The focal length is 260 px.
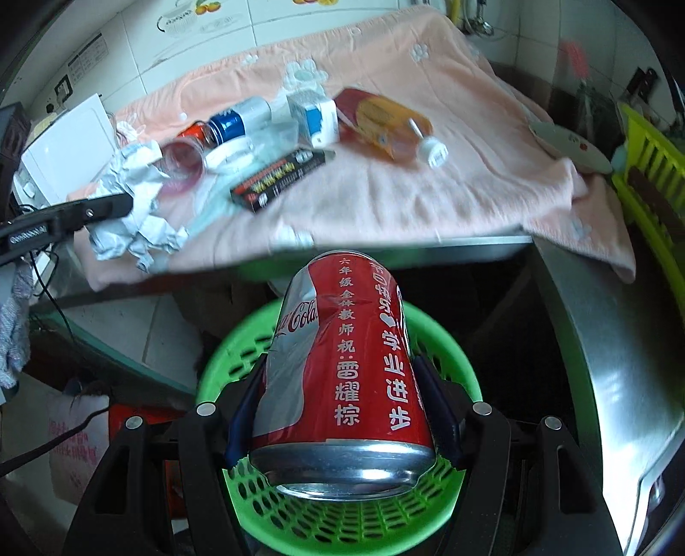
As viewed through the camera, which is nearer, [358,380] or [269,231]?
[358,380]

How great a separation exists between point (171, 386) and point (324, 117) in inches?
34.05

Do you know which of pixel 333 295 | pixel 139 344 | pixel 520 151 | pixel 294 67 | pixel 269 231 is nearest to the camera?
pixel 333 295

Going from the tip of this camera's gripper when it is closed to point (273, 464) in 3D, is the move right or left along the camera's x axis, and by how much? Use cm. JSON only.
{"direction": "left", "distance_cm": 2.2}

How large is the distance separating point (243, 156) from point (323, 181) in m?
0.159

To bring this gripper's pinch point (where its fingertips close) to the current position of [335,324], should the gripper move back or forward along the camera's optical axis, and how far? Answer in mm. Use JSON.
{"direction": "back", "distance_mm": 37}

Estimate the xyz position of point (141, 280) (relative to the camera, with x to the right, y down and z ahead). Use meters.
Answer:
(-0.213, -0.011, 0.222)

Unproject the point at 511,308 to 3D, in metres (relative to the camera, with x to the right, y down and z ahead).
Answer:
(0.232, 0.024, 0.306)

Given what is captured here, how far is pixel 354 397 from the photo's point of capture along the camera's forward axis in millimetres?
73

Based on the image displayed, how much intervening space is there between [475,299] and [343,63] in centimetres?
54.1

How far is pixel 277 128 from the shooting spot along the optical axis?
1.248ft

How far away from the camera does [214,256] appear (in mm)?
211

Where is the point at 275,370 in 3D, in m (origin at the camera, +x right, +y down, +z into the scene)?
(-0.023, 0.028, 0.088)

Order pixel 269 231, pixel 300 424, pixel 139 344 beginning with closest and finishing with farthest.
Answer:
pixel 300 424
pixel 269 231
pixel 139 344

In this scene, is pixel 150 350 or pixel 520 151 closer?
pixel 520 151

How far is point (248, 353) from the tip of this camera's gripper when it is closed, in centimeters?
17.3

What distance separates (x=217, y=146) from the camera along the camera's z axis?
353 millimetres

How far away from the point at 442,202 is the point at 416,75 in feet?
1.299

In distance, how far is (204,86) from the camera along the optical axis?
1.364ft

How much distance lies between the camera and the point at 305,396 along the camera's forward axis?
7.5 centimetres

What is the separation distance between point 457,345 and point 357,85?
545mm

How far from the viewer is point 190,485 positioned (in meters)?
0.041

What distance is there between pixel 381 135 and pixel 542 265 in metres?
0.218

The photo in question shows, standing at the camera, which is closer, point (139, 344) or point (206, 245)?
point (206, 245)

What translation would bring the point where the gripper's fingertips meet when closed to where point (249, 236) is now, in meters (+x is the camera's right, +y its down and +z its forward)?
(-0.080, -0.083, 0.082)

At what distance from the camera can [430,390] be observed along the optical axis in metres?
0.086

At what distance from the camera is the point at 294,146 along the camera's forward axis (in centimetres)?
33.0
